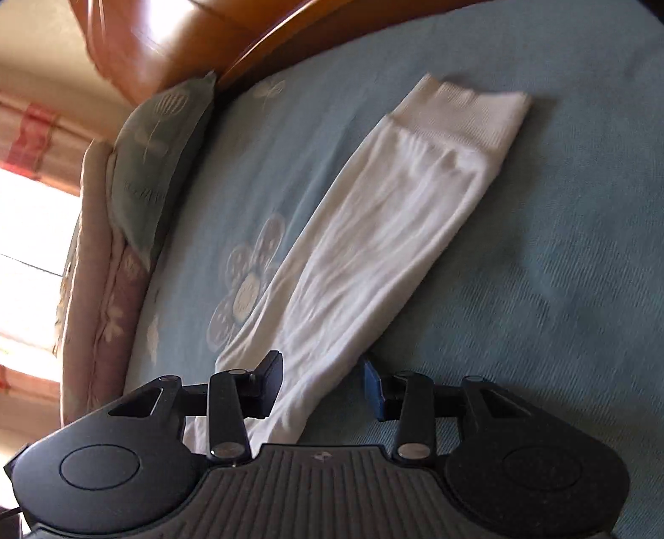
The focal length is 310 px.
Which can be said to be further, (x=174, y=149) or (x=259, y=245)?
(x=174, y=149)

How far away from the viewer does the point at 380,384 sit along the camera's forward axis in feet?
0.319

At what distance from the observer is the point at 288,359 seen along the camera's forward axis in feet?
0.566

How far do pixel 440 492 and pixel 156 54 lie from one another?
850 mm

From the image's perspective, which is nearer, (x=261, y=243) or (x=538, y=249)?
(x=538, y=249)

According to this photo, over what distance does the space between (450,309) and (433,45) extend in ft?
0.655

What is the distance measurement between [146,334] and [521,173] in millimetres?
692

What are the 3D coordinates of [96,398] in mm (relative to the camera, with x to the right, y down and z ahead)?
(-734, 391, 719)

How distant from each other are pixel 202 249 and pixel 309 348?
0.327 m

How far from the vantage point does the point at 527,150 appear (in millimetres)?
115

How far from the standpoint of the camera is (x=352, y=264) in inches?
6.62

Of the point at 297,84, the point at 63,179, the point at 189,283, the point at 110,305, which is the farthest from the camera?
the point at 63,179

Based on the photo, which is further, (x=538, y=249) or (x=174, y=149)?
(x=174, y=149)

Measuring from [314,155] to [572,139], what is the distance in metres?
0.206

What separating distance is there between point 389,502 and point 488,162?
0.135m

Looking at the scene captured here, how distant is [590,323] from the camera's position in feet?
0.269

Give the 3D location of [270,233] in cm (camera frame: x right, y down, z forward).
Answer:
(-5.6, -3.3, 28.4)

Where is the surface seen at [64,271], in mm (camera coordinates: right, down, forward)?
(-2086, -18, 1814)

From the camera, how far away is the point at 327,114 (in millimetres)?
272

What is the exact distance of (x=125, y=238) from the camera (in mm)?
724

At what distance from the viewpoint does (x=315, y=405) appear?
14.3 centimetres

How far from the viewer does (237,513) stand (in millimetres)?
39

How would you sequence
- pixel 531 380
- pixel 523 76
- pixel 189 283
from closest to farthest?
pixel 531 380 < pixel 523 76 < pixel 189 283
